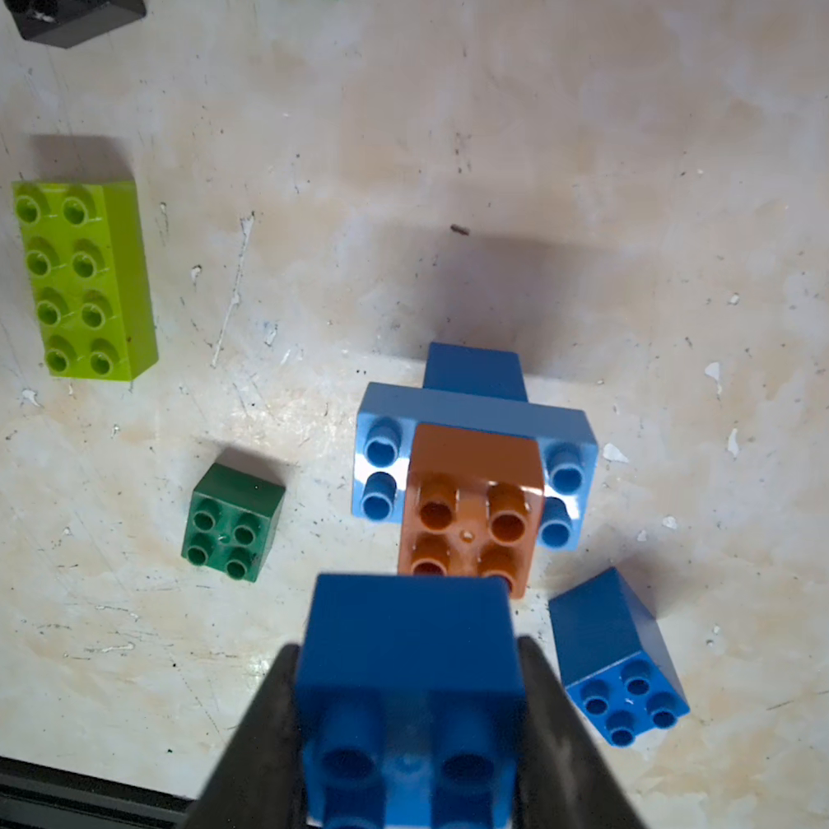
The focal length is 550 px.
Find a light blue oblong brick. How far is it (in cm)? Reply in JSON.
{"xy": [388, 462], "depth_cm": 14.9}
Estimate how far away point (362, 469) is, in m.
0.152
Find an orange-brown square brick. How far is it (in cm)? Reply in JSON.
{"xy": [472, 514], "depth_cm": 13.2}
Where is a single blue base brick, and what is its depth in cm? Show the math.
Pixel: (472, 370)
Edges: (426, 364), (523, 377)
Size in the image = √((523 − 426)² + (377 − 364)²) = 98 px
Real size ≈ 3.2 cm
Depth = focal length × real size ÷ size in the image = 550 × 3.2 ÷ 98 = 18.0 cm
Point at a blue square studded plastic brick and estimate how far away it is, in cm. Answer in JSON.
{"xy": [407, 652], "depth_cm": 7.9}
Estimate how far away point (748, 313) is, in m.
0.183
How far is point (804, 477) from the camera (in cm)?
20.0
